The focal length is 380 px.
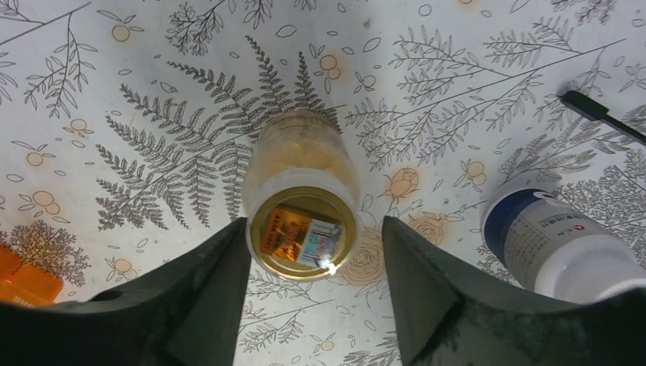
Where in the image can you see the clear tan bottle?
[299, 162]

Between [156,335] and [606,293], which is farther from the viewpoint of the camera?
[606,293]

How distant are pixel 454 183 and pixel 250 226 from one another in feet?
0.490

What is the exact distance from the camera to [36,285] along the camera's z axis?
223mm

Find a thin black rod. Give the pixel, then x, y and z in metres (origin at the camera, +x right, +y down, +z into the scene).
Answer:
(615, 122), at (0.161, -0.033, 0.208)

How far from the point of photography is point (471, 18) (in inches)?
7.83

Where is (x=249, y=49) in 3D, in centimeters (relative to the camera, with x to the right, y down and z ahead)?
(-3.8, -6.9, 19.7)

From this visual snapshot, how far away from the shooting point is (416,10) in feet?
0.641

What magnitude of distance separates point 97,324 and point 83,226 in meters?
0.214

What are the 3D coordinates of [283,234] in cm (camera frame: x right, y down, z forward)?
(-1.4, 1.8, 13.1)

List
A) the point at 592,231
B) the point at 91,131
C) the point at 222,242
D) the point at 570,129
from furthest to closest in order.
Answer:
the point at 570,129 → the point at 91,131 → the point at 592,231 → the point at 222,242

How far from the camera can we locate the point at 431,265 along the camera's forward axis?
9.5cm

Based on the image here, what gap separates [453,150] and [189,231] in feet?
0.548

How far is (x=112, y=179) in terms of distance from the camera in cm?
21.7

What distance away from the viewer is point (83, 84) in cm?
19.6

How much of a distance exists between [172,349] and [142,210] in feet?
0.572

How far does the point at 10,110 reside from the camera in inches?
7.81

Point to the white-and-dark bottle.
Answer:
(558, 245)

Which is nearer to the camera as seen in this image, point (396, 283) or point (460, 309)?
point (460, 309)

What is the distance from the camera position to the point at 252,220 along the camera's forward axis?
128mm
